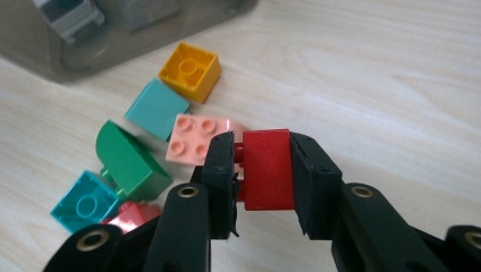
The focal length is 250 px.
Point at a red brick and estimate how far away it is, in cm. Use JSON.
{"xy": [268, 168], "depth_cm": 10.0}
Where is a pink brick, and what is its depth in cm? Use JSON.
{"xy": [194, 137], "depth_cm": 15.3}
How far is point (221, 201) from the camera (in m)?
0.078
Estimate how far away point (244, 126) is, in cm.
17.0
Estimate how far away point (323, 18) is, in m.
0.198
